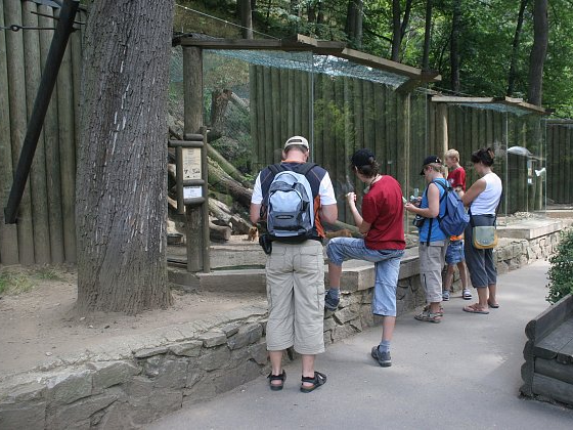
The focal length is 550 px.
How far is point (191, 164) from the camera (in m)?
5.336
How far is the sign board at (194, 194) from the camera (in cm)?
535.5
